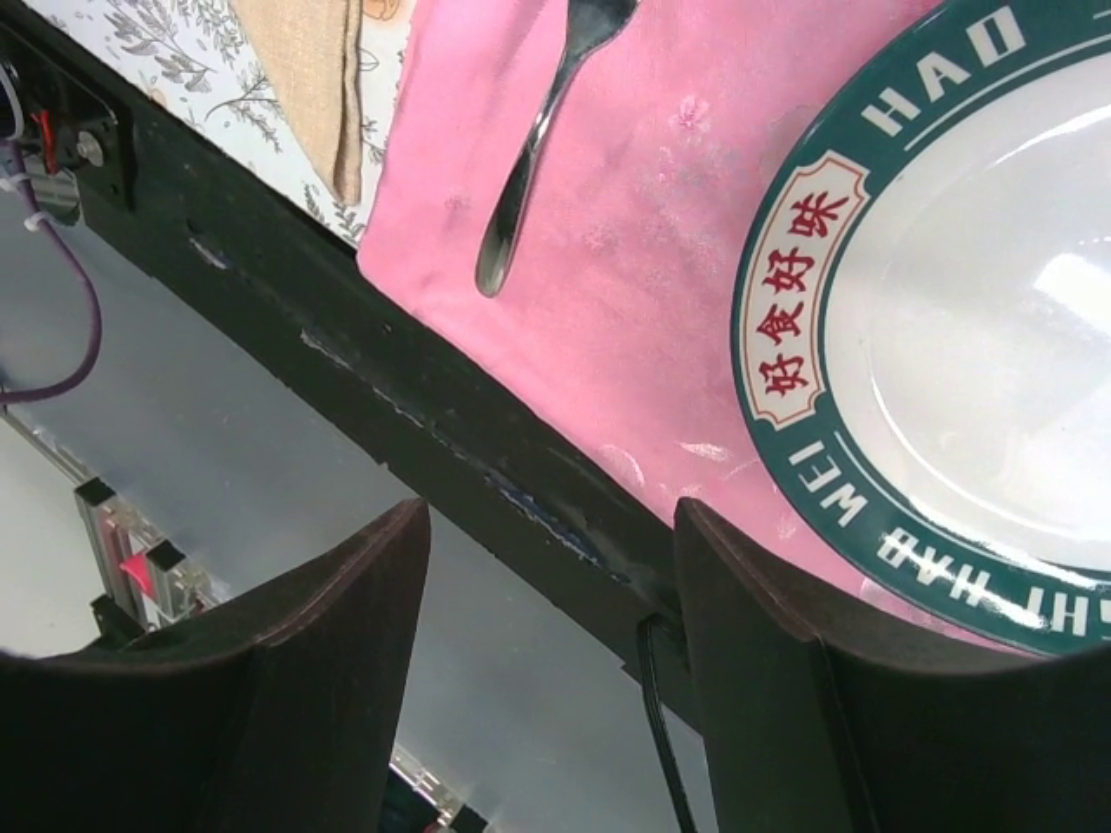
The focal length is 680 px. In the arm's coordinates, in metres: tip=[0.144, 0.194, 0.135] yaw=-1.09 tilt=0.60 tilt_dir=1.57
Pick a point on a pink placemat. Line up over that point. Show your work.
Pink placemat: at (681, 120)
Spot straight below the gripper: (736, 311)
Gap right in the picture ≈ -0.024 m
Gap up in the picture ≈ 0.059 m
Picture right, in the arm's axes = (cos(yaw), sin(yaw)) = (cos(-1.09), sin(-1.09)) = (0.462, -0.887)
Picture up, in the arm's axes = (-sin(yaw), cos(yaw)) = (0.887, 0.462)
Move = gap right × picture right + gap up × picture up = -0.024 × (0.462, -0.887) + 0.059 × (0.887, 0.462) = (0.041, 0.049) m
New position = tip + move = (0.144, 0.194) + (0.041, 0.049) = (0.185, 0.243) m
Length of the move = √(0.041² + 0.049²) = 0.064 m
Lined up to begin with (within 0.02 m)? 0.064 ≥ 0.02, so no
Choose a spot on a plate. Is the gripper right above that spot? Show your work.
Plate: at (924, 299)
Spot straight below the gripper: (736, 311)
Gap right in the picture ≈ 0.056 m
Gap up in the picture ≈ 0.019 m
Picture right, in the arm's axes = (cos(yaw), sin(yaw)) = (cos(-1.09), sin(-1.09)) = (0.462, -0.887)
Picture up, in the arm's axes = (-sin(yaw), cos(yaw)) = (0.887, 0.462)
Move = gap right × picture right + gap up × picture up = 0.056 × (0.462, -0.887) + 0.019 × (0.887, 0.462) = (0.043, -0.041) m
New position = tip + move = (0.144, 0.194) + (0.043, -0.041) = (0.187, 0.153) m
Length of the move = √(0.043² + (-0.041)²) = 0.059 m
Lined up (within 0.02 m)? 0.059 ≥ 0.02, so no
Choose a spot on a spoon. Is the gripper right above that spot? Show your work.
Spoon: at (584, 33)
Spot straight below the gripper: (736, 311)
Gap right in the picture ≈ -0.059 m
Gap up in the picture ≈ 0.082 m
Picture right, in the arm's axes = (cos(yaw), sin(yaw)) = (cos(-1.09), sin(-1.09)) = (0.462, -0.887)
Picture up, in the arm's axes = (-sin(yaw), cos(yaw)) = (0.887, 0.462)
Move = gap right × picture right + gap up × picture up = -0.059 × (0.462, -0.887) + 0.082 × (0.887, 0.462) = (0.045, 0.090) m
New position = tip + move = (0.144, 0.194) + (0.045, 0.090) = (0.189, 0.284) m
Length of the move = √(0.045² + 0.090²) = 0.101 m
Lined up (within 0.02 m)? 0.101 ≥ 0.02, so no
